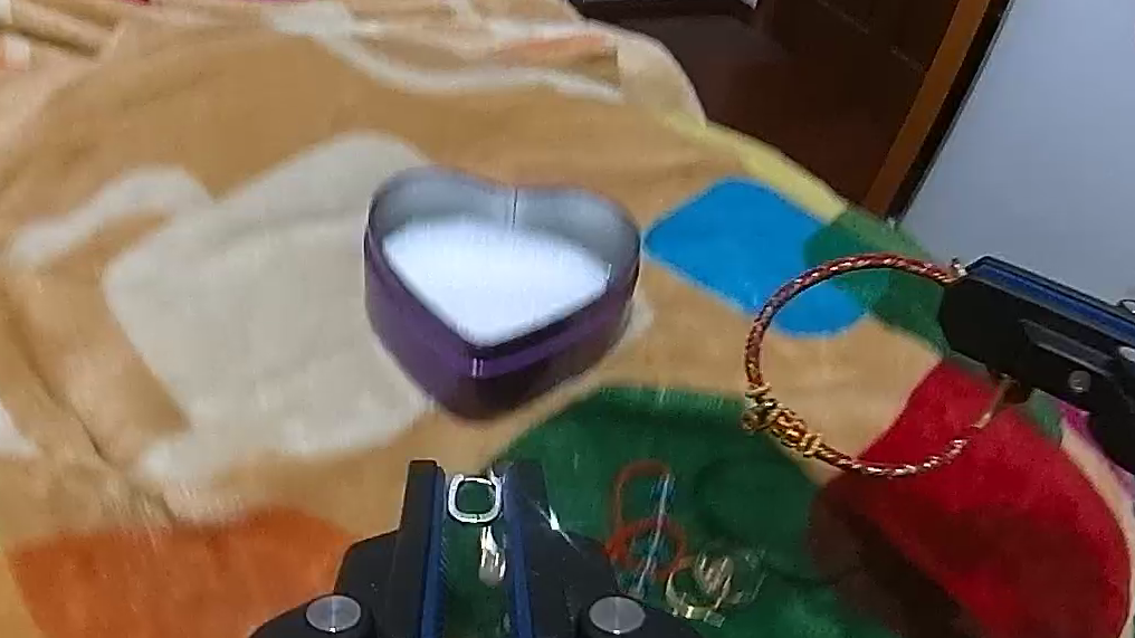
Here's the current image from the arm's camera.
1. Do you know how wide the purple heart-shaped tin is? Use a full sentence.
For the purple heart-shaped tin, the width is 0.092 m.
2. What distance separates the patchwork fleece blanket at (x=70, y=388) from the purple heart-shaped tin at (x=467, y=372)? Use a full sentence.
As the crow flies, the patchwork fleece blanket at (x=70, y=388) to the purple heart-shaped tin at (x=467, y=372) is 0.140 m.
